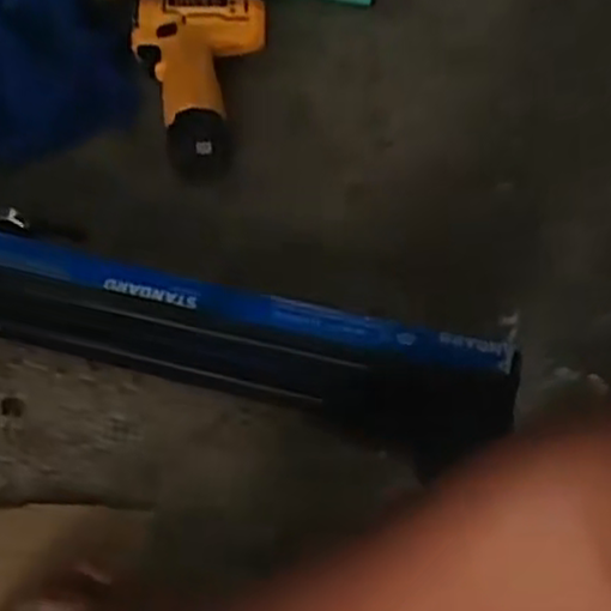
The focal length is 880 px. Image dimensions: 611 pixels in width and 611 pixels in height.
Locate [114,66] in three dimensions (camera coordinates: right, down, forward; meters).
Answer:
(-0.161, -0.201, 0.745)

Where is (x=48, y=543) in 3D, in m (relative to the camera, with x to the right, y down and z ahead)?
(-0.165, 0.153, 0.554)

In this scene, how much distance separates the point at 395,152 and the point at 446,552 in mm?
494

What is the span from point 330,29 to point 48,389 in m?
0.45

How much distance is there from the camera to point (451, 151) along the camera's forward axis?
2.706 ft

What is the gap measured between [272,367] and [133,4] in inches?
14.31

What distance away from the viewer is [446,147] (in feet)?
2.70

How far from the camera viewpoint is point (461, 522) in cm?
36.9

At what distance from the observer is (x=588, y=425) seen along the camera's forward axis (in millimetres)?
350

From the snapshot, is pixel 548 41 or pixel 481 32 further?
pixel 548 41

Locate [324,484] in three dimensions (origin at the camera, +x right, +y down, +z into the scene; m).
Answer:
(0.013, 0.123, 0.604)

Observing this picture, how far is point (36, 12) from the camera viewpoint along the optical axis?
2.359ft

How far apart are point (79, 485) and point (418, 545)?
0.916ft

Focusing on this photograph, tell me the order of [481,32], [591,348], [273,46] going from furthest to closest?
[481,32], [273,46], [591,348]

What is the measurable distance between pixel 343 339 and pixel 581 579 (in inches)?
10.95

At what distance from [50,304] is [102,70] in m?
0.24

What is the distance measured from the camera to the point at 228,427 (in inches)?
24.37

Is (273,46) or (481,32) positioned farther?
(481,32)

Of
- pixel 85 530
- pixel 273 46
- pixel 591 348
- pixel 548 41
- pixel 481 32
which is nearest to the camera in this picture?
pixel 85 530

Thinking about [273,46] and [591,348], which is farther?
[273,46]

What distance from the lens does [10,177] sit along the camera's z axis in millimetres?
691

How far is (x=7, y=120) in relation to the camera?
69.7cm

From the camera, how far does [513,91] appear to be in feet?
2.85
